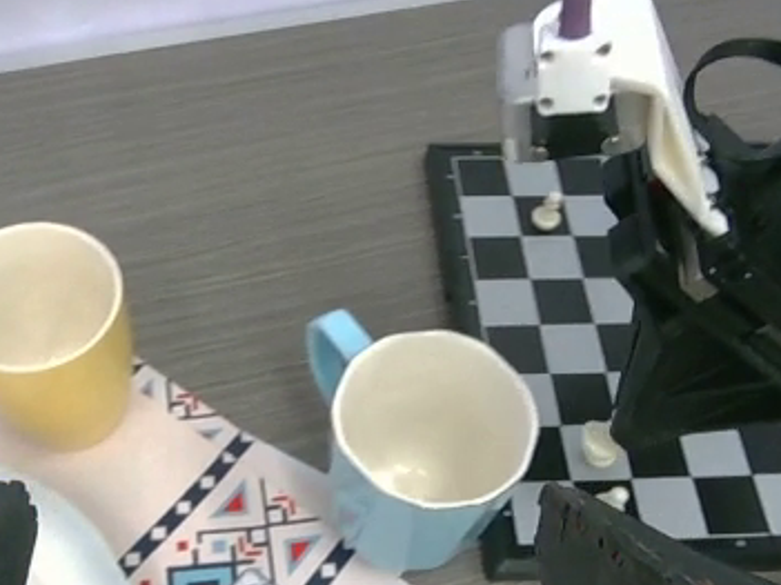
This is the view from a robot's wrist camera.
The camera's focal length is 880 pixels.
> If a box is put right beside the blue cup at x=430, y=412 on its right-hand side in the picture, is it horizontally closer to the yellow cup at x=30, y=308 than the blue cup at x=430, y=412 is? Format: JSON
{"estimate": "no"}
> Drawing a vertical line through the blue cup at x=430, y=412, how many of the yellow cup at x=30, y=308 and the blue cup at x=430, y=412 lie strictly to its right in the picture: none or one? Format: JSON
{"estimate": "none"}
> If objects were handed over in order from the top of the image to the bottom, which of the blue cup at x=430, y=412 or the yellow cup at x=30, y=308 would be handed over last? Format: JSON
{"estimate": "the blue cup"}
